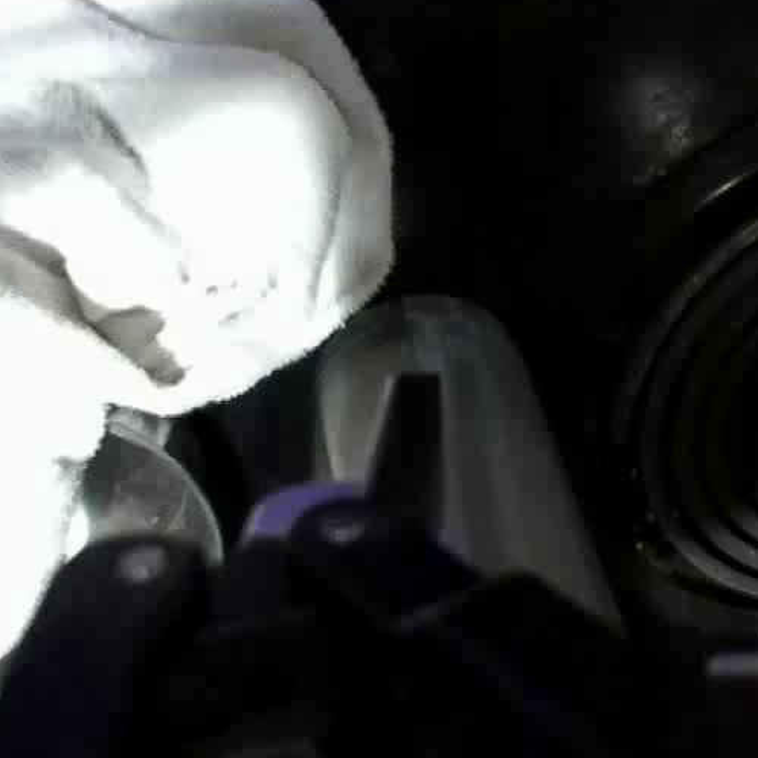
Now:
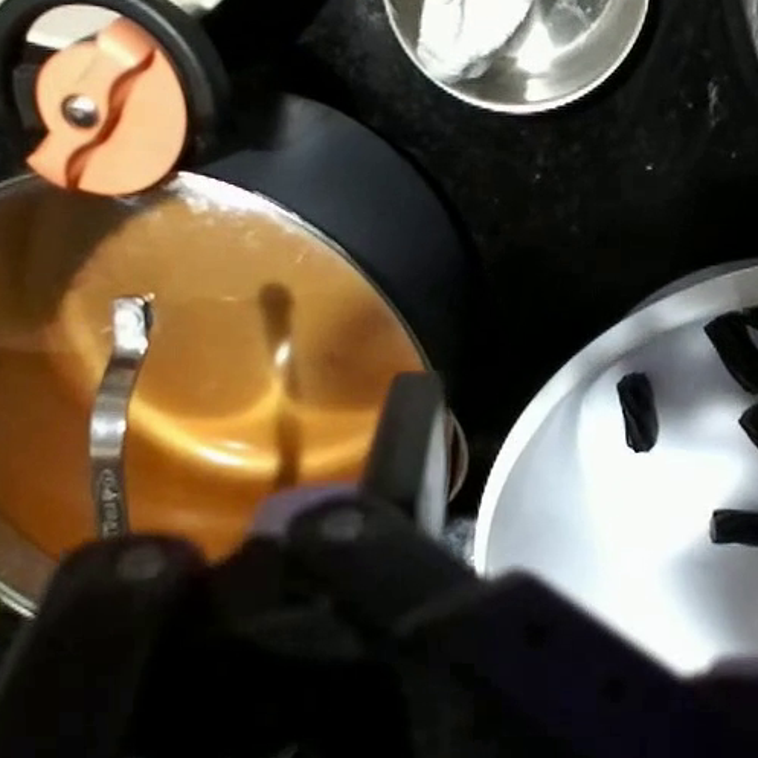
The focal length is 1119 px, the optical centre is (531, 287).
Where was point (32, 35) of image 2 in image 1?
out of view
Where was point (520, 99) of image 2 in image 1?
hidden
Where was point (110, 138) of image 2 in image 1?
out of view
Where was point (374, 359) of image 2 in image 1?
out of view
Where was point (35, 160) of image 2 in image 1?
out of view
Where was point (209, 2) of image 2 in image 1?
out of view
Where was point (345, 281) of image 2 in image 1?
out of view
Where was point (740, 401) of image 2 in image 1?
out of view
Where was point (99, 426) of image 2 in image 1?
out of view
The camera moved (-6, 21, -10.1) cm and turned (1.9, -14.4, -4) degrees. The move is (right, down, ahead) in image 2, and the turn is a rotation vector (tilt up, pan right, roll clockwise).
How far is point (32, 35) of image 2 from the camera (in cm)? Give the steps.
Match in image 1: out of view, so can't triangulate
Estimated depth ≈ 37.7 cm
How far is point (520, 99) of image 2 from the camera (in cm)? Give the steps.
Match in image 1: hidden, so can't triangulate
Estimated depth ≈ 48.3 cm
